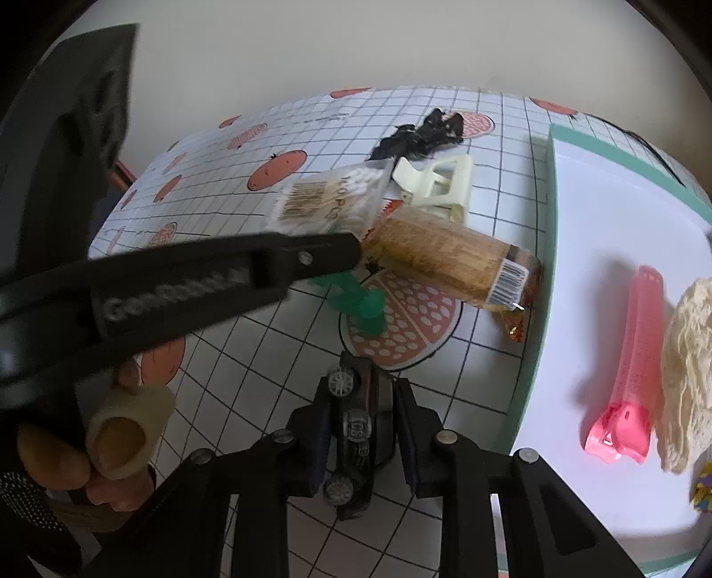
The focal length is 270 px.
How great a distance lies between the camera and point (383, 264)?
0.461 ft

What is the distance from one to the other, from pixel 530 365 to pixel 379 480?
8.6 centimetres

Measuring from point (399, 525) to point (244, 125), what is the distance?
22.12 inches

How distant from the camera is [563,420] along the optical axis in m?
0.097

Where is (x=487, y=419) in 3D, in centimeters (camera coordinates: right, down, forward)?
(5.9, 5.0, 11.2)

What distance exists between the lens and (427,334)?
0.138 metres

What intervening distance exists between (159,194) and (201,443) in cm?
45.8

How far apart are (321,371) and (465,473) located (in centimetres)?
9.8

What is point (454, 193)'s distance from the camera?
13.4 centimetres

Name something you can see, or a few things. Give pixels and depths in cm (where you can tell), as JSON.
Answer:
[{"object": "tray", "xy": [541, 285]}, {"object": "dark toy car", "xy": [356, 439], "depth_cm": 9.9}, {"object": "pink clip", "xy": [629, 364]}]

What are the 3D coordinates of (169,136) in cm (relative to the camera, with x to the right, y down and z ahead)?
(-59.0, -54.5, 55.4)

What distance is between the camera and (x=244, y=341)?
16.8 cm

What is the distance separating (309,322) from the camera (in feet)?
0.524

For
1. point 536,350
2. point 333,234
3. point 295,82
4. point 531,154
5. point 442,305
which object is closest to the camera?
point 536,350

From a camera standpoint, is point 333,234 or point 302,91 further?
point 302,91

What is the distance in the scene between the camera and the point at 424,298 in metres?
0.147

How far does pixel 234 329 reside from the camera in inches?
6.84

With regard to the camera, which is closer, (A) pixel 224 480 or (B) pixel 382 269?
(A) pixel 224 480
